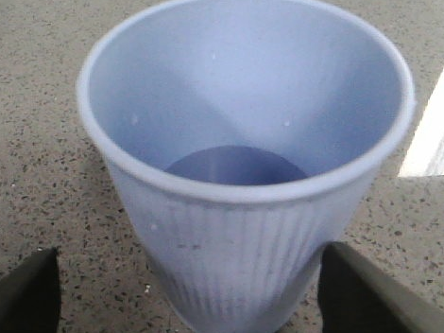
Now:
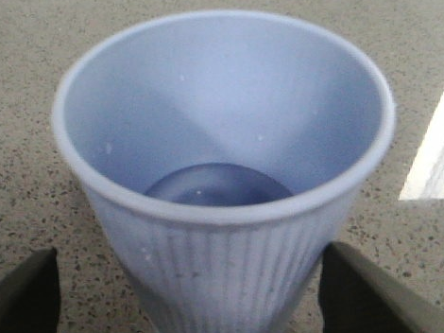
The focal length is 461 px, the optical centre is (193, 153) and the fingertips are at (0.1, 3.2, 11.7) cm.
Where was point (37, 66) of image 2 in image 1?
[43, 40]
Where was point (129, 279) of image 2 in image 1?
[137, 238]
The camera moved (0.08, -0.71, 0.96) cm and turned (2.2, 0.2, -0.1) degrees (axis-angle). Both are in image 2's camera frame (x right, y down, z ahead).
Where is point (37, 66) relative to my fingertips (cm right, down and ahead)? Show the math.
In image 1: (43, 40)
Lens distortion: small
With the camera's turn undone = (43, 40) rotated by (-2.2, -0.2, 0.1) degrees = (43, 58)
Disparity in y = 58 − 66 = -8 px, too small to triangulate
Depth by eye ≈ 31.2 cm
Right of the camera = (x − centre x) × depth / focal length = (37 − 193) × 31.2 / 461 = -10.6 cm
Down from the camera = (y − centre y) × depth / focal length = (66 − 153) × 31.2 / 461 = -5.9 cm
Offset = (right, down, depth) − fingertips = (-10.6, -5.9, 31.2) − (0.1, 3.2, 11.7) = (-10.7, -9.1, 19.5) cm
Between the fingers? no
